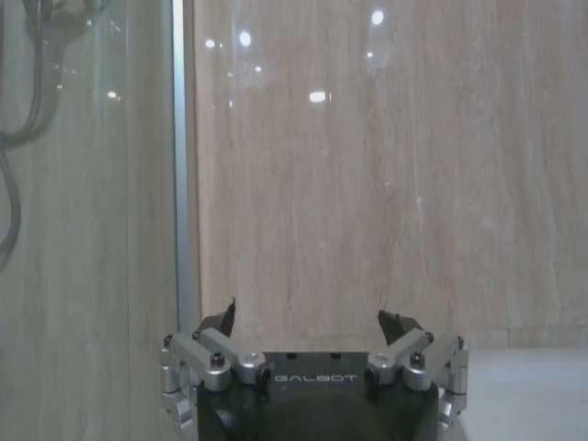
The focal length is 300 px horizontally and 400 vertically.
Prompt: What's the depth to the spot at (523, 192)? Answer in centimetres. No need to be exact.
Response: 55 cm

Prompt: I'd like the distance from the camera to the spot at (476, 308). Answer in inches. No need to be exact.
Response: 21 in

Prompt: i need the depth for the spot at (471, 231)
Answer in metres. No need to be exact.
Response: 0.56 m

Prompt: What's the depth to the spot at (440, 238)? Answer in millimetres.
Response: 564 mm

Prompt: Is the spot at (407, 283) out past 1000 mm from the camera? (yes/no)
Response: No

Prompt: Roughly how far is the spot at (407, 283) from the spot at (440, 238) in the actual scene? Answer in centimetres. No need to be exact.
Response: 9 cm

